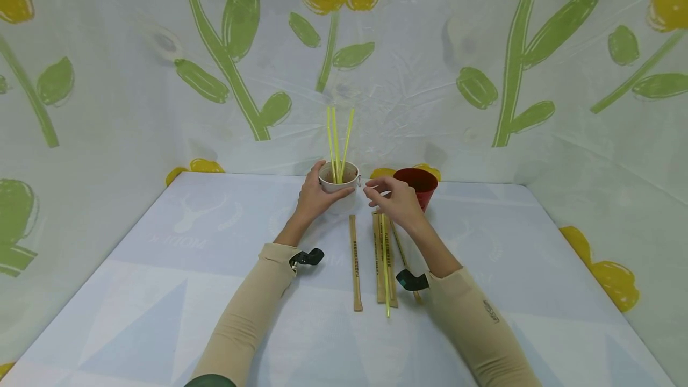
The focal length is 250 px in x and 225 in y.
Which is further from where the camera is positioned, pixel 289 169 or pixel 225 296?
pixel 289 169

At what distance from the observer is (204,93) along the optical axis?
574 millimetres

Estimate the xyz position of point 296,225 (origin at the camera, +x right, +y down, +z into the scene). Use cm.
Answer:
(-9.6, 6.9, 48.7)

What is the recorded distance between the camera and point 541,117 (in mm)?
604

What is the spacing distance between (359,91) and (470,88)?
0.25m

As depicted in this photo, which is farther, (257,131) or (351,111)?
(257,131)

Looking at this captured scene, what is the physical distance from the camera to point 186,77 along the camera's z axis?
1.821ft

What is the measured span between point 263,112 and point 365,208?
14.05 inches

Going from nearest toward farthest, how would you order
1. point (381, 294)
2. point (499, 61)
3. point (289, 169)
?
point (381, 294) < point (499, 61) < point (289, 169)

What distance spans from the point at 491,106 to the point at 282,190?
22.12 inches

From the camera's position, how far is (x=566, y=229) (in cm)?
57.6

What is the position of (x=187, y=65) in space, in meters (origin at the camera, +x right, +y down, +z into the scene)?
(-0.340, -0.304, 0.541)

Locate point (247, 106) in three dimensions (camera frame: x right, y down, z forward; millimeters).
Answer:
(-233, -226, 595)

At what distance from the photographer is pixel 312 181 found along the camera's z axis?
21.48 inches

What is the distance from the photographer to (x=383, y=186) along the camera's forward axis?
0.50 m

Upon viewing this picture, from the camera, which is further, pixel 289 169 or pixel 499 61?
pixel 289 169

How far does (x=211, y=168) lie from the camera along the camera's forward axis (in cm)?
72.0

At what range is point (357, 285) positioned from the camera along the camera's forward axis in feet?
1.59

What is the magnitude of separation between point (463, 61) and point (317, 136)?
37.2 centimetres

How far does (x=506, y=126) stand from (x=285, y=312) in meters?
0.68

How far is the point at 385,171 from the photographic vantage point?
711 mm

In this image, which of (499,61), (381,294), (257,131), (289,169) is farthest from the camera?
(289,169)

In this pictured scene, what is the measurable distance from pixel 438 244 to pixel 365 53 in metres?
0.44
